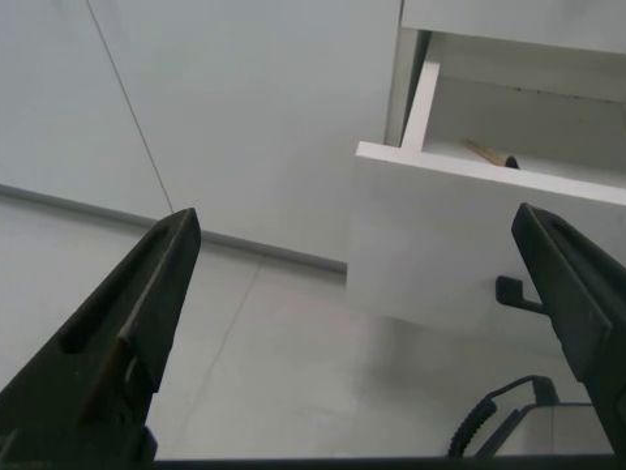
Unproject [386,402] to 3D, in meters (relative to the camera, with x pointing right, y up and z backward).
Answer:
(0.124, -0.285, -0.728)

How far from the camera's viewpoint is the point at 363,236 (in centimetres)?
38.2

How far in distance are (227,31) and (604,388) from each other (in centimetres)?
53.9

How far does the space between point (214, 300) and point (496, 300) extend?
60.4cm

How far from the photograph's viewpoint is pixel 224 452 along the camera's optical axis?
2.302 feet

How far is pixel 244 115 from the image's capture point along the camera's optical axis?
0.607m

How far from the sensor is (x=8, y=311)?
2.843ft

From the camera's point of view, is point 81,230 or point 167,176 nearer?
point 167,176

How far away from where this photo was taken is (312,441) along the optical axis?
2.282 feet

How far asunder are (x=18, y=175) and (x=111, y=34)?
1.575 feet

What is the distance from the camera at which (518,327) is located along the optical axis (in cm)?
41.4

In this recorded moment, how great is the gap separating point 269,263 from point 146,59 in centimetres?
46.2

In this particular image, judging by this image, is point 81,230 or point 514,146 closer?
point 514,146

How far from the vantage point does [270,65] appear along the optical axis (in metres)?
0.538

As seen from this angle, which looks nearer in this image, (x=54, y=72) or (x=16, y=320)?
(x=54, y=72)

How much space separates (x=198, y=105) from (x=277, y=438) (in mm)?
536

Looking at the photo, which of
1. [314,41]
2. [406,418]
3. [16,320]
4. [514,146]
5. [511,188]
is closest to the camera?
[511,188]

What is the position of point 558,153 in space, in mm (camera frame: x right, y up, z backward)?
(340, 114, -584)

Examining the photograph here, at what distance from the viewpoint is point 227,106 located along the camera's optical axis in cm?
60.3

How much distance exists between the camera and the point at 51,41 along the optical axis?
1.984ft

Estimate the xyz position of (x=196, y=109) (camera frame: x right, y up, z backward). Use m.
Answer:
(-0.169, 0.182, -0.623)

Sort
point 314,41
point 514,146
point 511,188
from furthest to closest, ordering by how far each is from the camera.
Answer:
point 514,146 → point 314,41 → point 511,188

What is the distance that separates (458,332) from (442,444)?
0.326m
